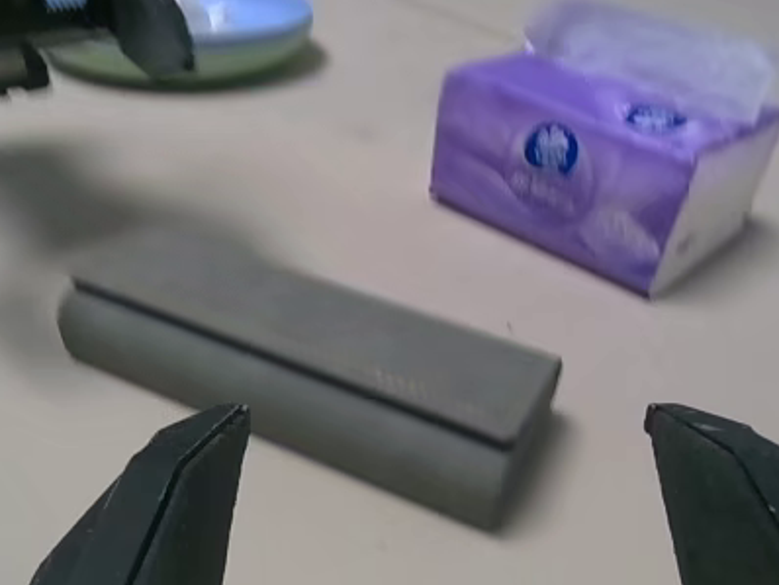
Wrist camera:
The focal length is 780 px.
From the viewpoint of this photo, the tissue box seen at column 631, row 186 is 298mm away.
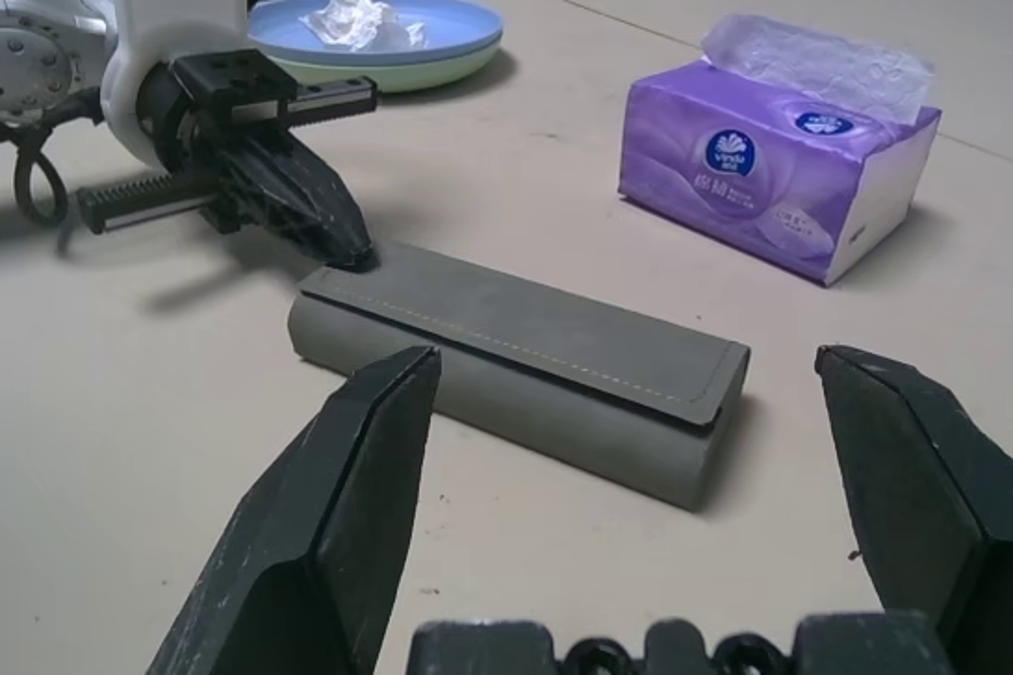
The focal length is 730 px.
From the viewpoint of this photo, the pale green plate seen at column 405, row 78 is 491mm away.
